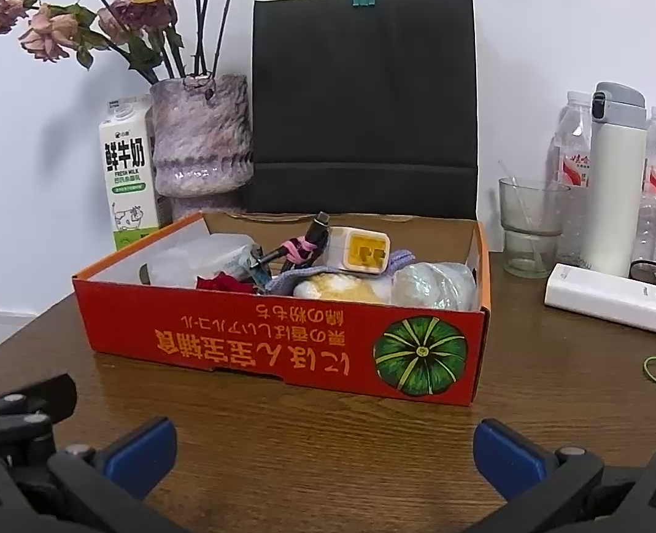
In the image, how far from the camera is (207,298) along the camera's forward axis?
305mm

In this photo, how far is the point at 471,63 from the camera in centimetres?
42.7

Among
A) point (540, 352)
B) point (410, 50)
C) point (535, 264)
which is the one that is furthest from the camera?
point (535, 264)

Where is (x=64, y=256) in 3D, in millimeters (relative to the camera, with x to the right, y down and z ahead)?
(-502, -29, 768)

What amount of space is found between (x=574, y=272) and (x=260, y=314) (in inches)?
13.16

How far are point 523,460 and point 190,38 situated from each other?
660mm

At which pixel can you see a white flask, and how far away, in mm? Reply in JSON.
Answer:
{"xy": [612, 178], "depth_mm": 410}

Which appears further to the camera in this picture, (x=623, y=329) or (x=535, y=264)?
(x=535, y=264)

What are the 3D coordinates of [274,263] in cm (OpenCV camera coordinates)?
(-5.0, -0.3, 42.6)

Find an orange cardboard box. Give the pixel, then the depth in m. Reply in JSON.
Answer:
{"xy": [277, 344], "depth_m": 0.303}

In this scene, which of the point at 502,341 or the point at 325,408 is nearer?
the point at 325,408

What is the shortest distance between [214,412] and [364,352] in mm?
109

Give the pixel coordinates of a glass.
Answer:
(532,224)

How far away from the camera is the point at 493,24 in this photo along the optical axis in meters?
0.513

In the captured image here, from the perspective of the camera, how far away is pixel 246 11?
56.6 centimetres

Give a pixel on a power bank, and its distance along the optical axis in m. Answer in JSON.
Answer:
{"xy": [615, 301], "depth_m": 0.376}

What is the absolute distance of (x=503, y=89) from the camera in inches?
21.29

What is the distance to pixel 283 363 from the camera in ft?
1.011

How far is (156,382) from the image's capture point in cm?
32.5

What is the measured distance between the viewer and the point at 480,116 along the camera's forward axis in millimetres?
559

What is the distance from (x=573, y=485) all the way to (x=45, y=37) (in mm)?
575
